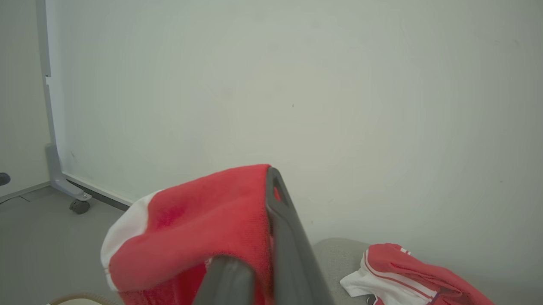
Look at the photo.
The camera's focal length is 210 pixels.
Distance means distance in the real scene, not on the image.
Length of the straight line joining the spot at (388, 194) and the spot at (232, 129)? 49.6 centimetres
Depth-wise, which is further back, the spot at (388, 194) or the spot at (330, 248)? The spot at (388, 194)
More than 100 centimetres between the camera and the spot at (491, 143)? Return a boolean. False
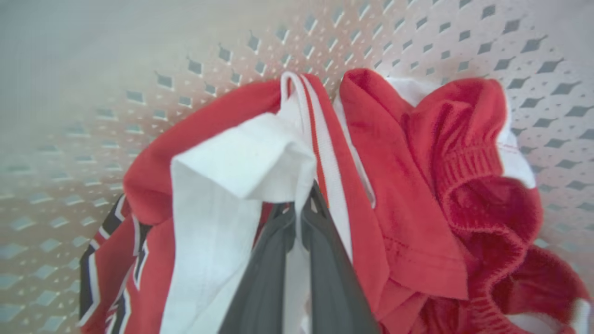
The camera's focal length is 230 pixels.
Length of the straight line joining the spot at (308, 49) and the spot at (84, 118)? 11.5 centimetres
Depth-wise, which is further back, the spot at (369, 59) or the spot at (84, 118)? The spot at (369, 59)
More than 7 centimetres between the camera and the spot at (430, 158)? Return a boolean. True
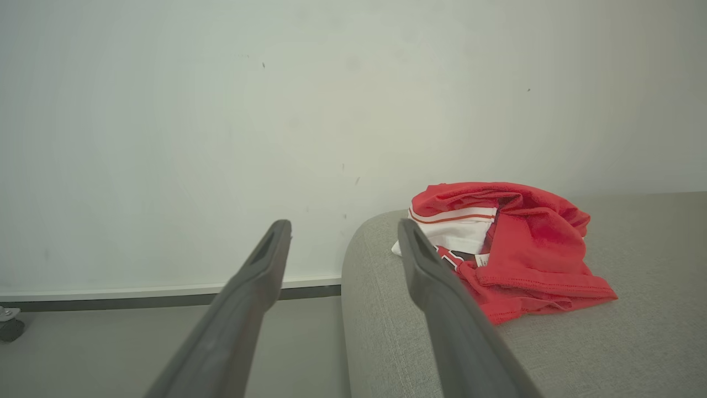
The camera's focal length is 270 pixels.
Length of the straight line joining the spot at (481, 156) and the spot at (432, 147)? 12.6 centimetres
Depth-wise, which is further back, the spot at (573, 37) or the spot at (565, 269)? The spot at (573, 37)
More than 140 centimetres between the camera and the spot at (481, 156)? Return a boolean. False
